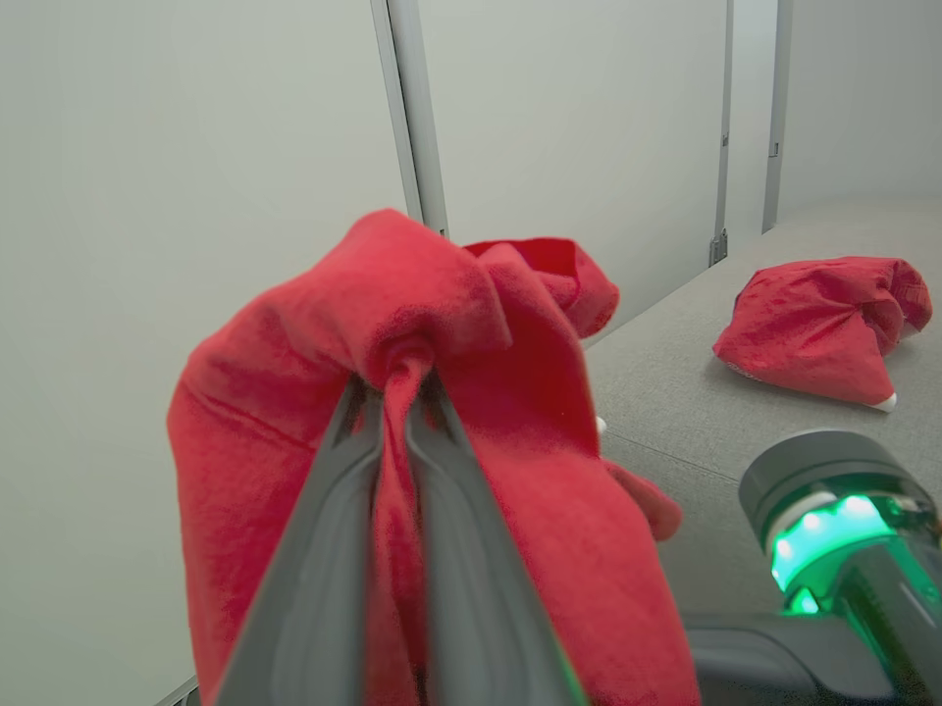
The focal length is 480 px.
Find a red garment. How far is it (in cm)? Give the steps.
Pixel: (823, 310)
Edge pixels: (808, 391), (839, 258)
Size in the image = sqrt((839 - 808)^2 + (391 - 258)^2) = 137 px
Real size ≈ 12.2 cm
Depth = focal length * real size / size in the image = 480 * 12.2 / 137 = 42.7 cm
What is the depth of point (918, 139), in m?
0.99
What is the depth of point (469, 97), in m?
0.72
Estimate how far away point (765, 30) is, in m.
1.18
